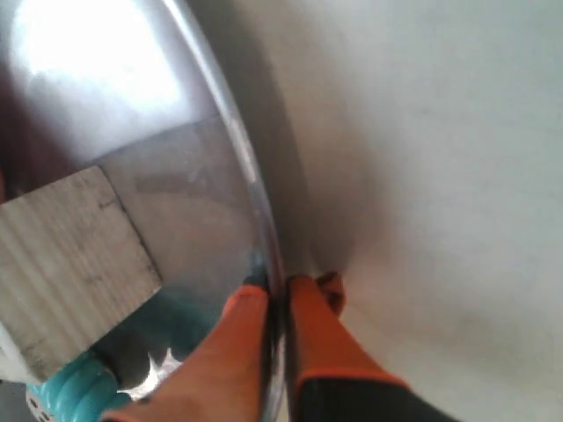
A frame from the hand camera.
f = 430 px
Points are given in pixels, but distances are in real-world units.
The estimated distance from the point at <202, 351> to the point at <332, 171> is 6.0 cm.
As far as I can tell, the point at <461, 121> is 9.8 cm from the camera.
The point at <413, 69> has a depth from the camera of 9.9 cm.
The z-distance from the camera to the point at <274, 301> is 10.4 cm.
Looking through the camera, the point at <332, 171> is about 12.0 cm away.
